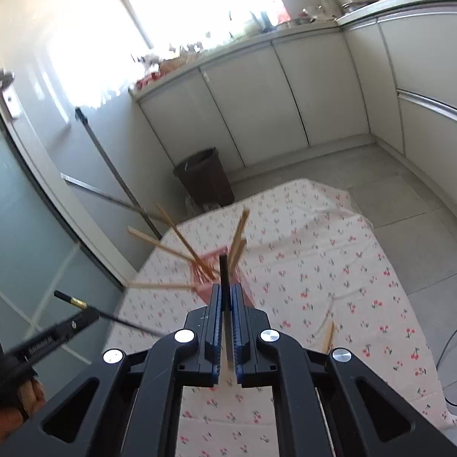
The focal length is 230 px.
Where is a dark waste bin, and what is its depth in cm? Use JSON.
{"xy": [200, 173], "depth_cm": 107.1}
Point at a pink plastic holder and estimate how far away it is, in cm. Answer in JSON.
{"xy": [198, 281], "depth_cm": 36.6}
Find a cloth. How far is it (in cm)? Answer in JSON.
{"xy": [314, 264], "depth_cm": 40.6}
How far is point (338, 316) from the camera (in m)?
0.309
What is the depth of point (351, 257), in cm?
37.8
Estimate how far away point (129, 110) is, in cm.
101.9
